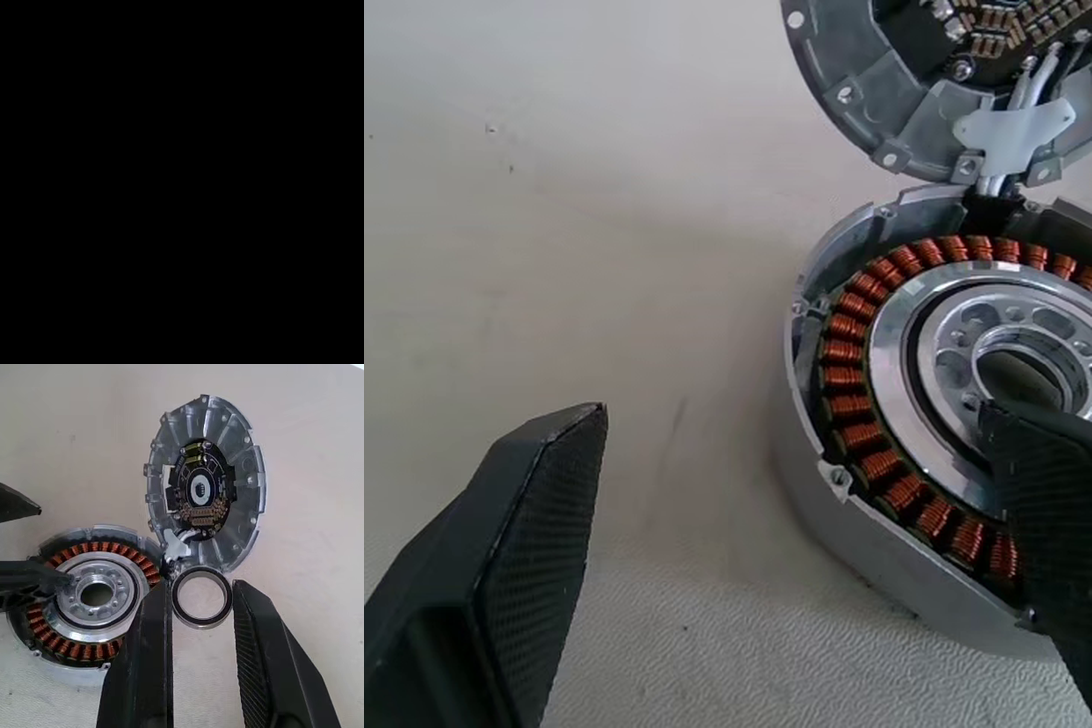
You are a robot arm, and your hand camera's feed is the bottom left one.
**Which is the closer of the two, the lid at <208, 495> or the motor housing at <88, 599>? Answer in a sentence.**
The lid at <208, 495> and the motor housing at <88, 599> differ in depth, and the closer of them is the lid.

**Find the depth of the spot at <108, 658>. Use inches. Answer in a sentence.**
Along the camera's viewing axis, the spot at <108, 658> is 6.4 inches out.

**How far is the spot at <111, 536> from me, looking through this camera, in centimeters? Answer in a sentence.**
Looking through the camera, the spot at <111, 536> is about 20.8 centimeters away.

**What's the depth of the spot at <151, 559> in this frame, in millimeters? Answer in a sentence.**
The depth of the spot at <151, 559> is 199 millimeters.

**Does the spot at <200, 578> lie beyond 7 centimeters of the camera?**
Yes

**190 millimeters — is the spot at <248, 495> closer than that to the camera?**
Yes

